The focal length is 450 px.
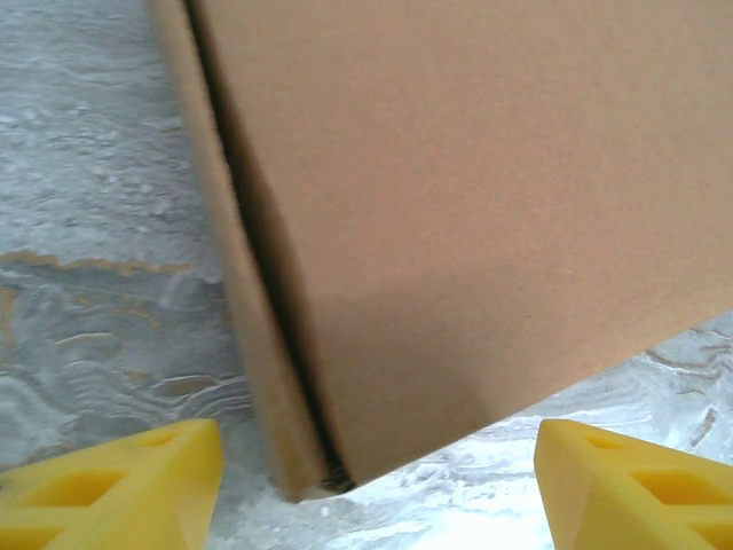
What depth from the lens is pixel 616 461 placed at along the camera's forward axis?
71mm

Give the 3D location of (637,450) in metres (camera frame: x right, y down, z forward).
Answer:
(0.044, 0.029, 0.074)

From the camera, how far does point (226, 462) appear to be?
0.13 meters

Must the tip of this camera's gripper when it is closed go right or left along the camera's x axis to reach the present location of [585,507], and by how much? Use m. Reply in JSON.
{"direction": "right", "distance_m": 0.034}

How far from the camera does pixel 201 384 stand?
5.25 inches

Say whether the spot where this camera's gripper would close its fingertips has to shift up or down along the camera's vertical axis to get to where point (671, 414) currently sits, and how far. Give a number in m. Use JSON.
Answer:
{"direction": "down", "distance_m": 0.026}

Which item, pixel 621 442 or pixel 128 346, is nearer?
pixel 621 442

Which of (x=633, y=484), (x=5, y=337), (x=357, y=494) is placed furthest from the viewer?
(x=357, y=494)

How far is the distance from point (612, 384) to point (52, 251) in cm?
21.0

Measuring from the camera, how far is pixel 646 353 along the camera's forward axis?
0.20 metres

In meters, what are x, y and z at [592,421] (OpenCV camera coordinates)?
(0.089, 0.059, 0.181)

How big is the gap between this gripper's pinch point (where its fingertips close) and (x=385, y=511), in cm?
6.5

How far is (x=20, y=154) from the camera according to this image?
13.0 centimetres

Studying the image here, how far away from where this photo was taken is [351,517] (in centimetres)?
14.0

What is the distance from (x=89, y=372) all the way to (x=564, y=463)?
12.1 centimetres

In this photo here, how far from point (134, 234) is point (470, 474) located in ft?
0.45

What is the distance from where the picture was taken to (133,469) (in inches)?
2.71

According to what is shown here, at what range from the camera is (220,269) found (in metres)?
0.14

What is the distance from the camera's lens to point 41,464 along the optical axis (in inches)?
2.76

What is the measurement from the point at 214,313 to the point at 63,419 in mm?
48

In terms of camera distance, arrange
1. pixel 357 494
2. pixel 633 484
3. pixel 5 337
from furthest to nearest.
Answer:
pixel 357 494 → pixel 5 337 → pixel 633 484

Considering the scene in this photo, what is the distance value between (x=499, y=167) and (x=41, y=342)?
14.2cm

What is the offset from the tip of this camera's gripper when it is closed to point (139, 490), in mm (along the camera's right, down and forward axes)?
(-35, -4, -29)

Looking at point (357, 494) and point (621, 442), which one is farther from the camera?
point (357, 494)

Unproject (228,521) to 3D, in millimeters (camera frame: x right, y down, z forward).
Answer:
(-41, 71, 128)

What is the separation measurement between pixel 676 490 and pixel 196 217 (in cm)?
13.8

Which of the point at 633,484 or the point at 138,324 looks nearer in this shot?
the point at 633,484
